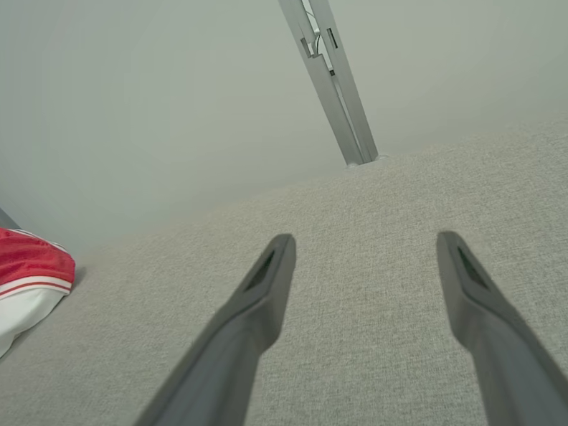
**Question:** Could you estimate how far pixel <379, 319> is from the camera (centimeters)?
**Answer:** 23 cm

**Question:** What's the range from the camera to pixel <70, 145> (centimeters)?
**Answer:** 93 cm

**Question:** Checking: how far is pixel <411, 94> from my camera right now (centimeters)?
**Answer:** 65 cm

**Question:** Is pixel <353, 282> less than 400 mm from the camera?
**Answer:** yes

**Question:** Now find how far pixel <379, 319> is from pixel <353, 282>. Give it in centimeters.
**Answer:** 4 cm

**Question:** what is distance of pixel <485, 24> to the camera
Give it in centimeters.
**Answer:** 55 cm

